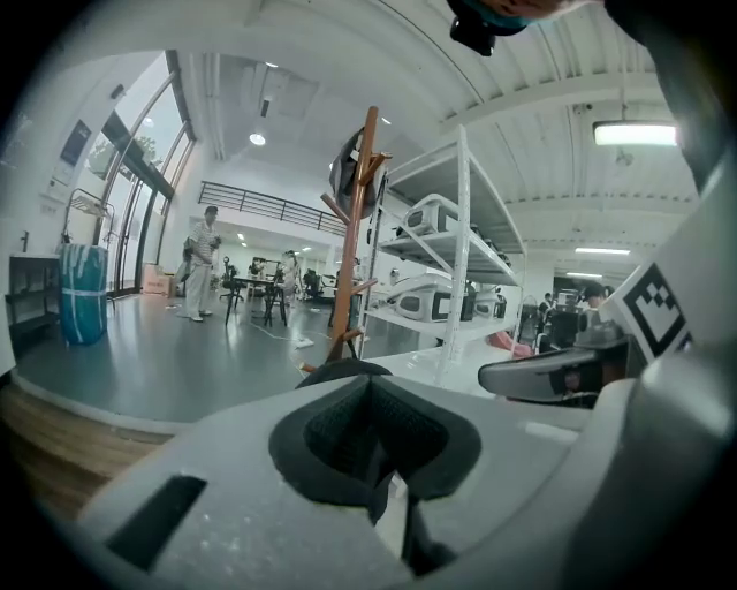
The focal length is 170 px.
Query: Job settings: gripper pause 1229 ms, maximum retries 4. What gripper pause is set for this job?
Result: The gripper pause is set to 1229 ms.
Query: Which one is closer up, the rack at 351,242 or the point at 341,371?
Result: the point at 341,371
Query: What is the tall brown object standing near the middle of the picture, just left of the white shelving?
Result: A wooden coat stand
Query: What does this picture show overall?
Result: A wide fisheye view of a bright, high-ceilinged indoor workspace with people, tables, tall windows and shelving, seen past a pale device in the foreground.
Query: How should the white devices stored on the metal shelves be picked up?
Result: Grip each one firmly by its body and lift it clear of the shelf without knocking the uprights or its neighbours.
